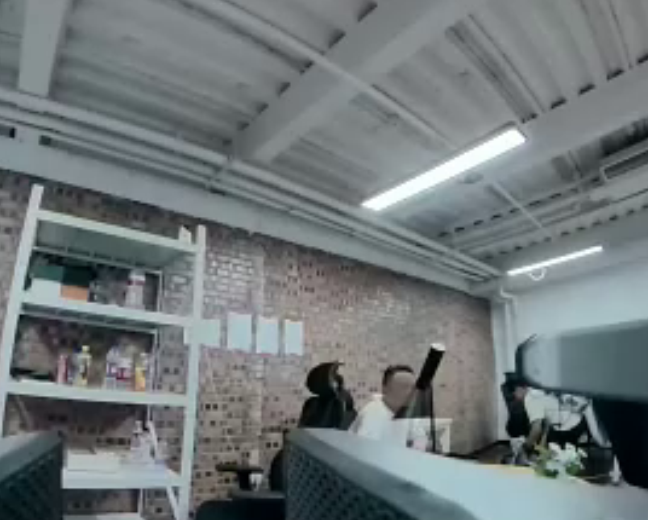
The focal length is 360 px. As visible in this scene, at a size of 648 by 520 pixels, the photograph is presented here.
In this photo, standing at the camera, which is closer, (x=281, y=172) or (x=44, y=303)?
(x=44, y=303)

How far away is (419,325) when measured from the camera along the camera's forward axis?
15.614ft

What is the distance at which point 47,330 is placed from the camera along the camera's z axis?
67.06 inches

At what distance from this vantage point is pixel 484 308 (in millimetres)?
6559

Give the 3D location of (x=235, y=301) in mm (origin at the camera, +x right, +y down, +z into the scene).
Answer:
(-672, 325, 2805)

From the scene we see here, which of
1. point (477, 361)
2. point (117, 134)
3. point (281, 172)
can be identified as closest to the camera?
point (117, 134)

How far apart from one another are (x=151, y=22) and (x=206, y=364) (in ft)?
7.438

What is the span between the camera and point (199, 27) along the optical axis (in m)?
1.786

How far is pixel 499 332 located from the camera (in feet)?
21.277

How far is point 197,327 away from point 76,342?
821mm

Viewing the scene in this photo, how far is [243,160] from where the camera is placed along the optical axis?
2.634 m

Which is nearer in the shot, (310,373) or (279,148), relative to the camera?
(310,373)

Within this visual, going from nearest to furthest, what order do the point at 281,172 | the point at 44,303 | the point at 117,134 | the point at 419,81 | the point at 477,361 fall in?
the point at 44,303
the point at 117,134
the point at 419,81
the point at 281,172
the point at 477,361

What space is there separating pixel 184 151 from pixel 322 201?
4.296 ft

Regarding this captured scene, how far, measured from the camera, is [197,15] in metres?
1.705

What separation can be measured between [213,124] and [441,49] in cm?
163.5

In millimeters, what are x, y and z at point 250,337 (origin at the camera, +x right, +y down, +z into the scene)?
(-555, 613, 2824)

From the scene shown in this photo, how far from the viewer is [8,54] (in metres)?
1.489

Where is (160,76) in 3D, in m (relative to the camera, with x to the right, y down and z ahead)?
(-0.975, -1.218, 2.050)

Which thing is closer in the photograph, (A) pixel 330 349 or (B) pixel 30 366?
(B) pixel 30 366

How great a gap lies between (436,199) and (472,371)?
9.557ft

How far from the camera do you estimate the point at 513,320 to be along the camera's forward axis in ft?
20.552

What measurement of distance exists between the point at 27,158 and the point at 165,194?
1.056 m
